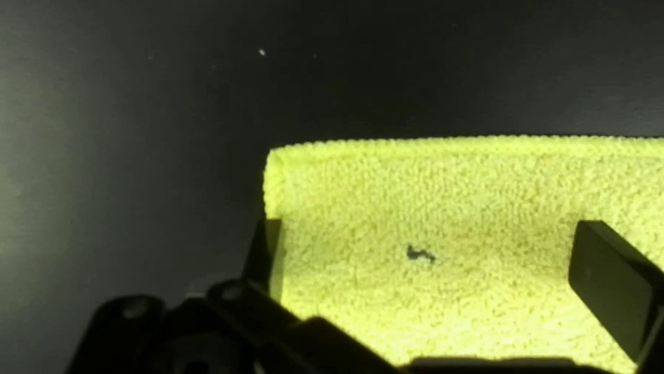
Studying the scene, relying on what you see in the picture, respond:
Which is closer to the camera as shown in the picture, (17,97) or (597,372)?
(597,372)

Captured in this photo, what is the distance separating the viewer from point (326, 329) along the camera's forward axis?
0.315 ft

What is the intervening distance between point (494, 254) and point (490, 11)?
0.074 metres

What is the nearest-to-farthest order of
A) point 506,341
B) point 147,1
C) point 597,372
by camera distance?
point 597,372
point 147,1
point 506,341

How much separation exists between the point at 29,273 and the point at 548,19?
17.6 cm

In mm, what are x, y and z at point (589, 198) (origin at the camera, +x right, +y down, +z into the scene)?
(79, 3, 167)

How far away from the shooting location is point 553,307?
0.174m

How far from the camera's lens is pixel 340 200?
0.542ft

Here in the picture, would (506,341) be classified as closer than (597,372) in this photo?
No

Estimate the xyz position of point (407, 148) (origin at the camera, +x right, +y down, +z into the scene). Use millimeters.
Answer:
(23, -12, 163)

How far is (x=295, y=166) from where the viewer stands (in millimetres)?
163

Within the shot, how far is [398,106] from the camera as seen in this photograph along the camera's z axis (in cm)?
16.1

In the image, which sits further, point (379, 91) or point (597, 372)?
point (379, 91)

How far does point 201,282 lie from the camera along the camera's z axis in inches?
6.78

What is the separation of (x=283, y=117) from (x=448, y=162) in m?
0.051

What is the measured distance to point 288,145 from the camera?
163 millimetres

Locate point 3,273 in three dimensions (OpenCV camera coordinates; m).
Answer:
(-0.103, 0.027, 0.170)

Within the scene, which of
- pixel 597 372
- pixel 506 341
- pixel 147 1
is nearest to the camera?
pixel 597 372

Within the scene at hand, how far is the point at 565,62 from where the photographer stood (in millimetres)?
159

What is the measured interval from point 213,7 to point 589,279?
0.430 feet

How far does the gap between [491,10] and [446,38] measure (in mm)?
15

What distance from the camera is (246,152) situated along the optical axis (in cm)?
16.3
